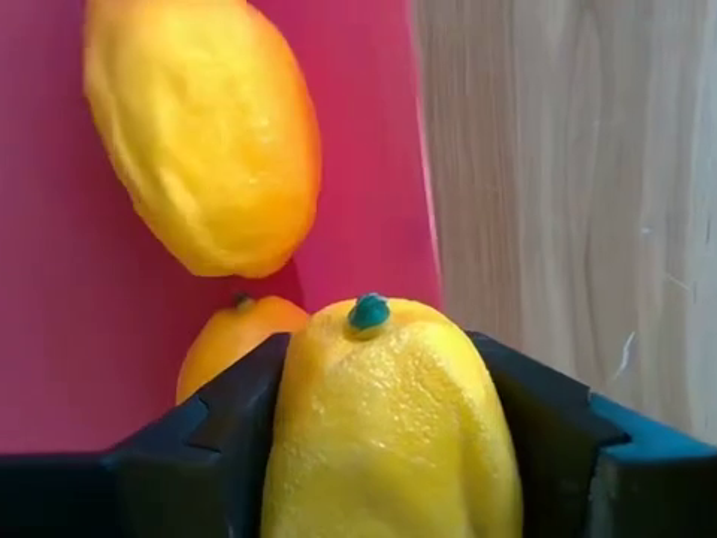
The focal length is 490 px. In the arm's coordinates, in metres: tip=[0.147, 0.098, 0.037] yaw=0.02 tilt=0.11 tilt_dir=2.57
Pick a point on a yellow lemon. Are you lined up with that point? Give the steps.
Yellow lemon: pixel (392, 465)
Spot straight below the gripper: (386, 351)
Gap right in the picture ≈ 0.000 m
Gap up in the picture ≈ 0.004 m
Picture right, in the arm's axes = (cos(yaw), sin(yaw)) = (cos(0.02), sin(0.02)) = (1.000, 0.020)
Picture up, in the arm's axes = (-sin(yaw), cos(yaw)) = (-0.020, 1.000)
Move = gap right · picture right + gap up · picture up = 0.000 · (1.000, 0.020) + 0.004 · (-0.020, 1.000) = (0.000, 0.004) m
Goal = tip + move = (0.147, 0.098) + (0.000, 0.004) = (0.147, 0.102) m
Distance to move = √(0.000² + 0.004²) = 0.004 m
Lined up (within 0.02 m)? 0.004 < 0.02, so yes
